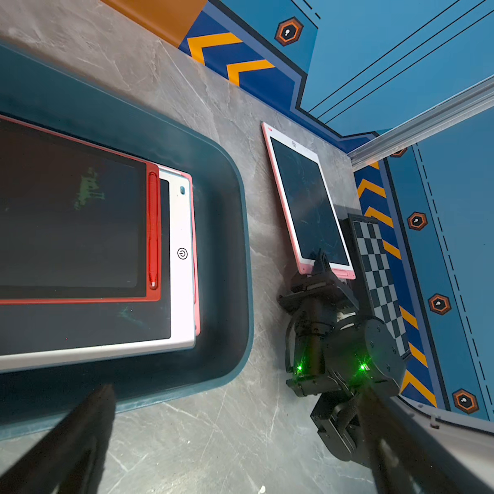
The red-trimmed tablet @ (x=0, y=211): does the gripper go up or down in its camera picture to point straight at it? Answer in a sentence.
To point straight at the red-trimmed tablet @ (x=0, y=211), the robot's hand shifts in its camera picture up.
From the camera, how far is the red-trimmed tablet @ (x=0, y=211) in inches? Answer in a sentence.
The distance between the lens and the red-trimmed tablet @ (x=0, y=211) is 8.5 inches.
What's the sideways correction so the jaws line up with the red-trimmed tablet @ (x=0, y=211) in inches? Answer in a sentence.
Taken left-right from the claw, the red-trimmed tablet @ (x=0, y=211) is located 7.3 inches to the left.
